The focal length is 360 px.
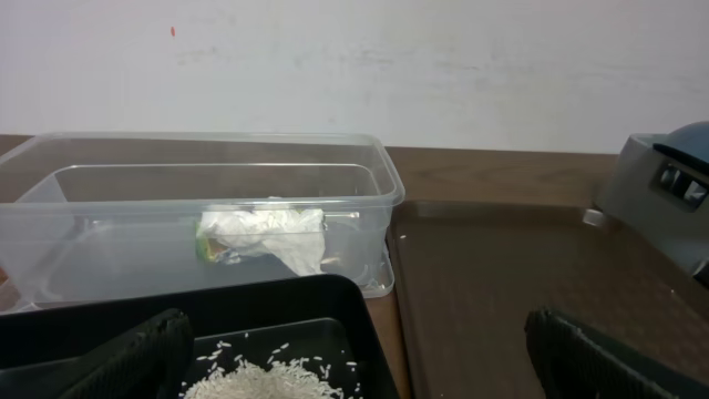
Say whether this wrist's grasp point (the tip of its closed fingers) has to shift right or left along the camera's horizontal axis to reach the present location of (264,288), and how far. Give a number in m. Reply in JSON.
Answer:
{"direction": "left", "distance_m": 0.069}

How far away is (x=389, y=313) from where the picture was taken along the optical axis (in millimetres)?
312

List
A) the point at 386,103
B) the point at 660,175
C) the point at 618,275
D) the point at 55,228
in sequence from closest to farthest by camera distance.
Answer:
1. the point at 55,228
2. the point at 618,275
3. the point at 660,175
4. the point at 386,103

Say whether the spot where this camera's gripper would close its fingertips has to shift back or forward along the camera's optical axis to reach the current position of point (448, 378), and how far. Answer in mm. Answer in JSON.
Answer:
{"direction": "forward", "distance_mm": 164}

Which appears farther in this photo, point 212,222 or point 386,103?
point 386,103

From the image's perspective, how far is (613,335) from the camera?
303 millimetres

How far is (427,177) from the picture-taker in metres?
0.53

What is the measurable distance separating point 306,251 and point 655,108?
0.68 metres

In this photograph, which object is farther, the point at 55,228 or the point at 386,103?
the point at 386,103

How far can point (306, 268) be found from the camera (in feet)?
1.01

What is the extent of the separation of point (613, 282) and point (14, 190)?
0.55 meters

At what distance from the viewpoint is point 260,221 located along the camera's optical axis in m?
0.28

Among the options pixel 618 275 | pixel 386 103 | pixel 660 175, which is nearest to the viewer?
pixel 618 275

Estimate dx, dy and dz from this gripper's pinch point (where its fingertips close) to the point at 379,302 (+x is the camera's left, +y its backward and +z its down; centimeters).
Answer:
(-2.1, -22.7, 5.7)

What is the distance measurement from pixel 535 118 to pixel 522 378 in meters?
0.48

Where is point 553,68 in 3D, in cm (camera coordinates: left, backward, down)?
(-31.4, -57.0, -21.1)

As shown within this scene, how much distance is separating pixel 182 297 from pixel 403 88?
0.44m

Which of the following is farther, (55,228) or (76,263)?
(76,263)

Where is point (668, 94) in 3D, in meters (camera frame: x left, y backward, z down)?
(-0.538, -0.614, -0.182)

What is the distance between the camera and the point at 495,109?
1.953ft

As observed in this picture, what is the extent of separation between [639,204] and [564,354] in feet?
1.49

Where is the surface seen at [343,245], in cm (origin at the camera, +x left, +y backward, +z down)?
(1.1, -29.9, 3.7)

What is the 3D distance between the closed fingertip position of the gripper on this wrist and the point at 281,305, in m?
0.20

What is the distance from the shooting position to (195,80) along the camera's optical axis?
0.53 m

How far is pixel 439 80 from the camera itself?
56.3 cm

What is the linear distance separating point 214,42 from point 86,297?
0.37 m

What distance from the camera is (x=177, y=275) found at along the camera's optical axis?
293 mm
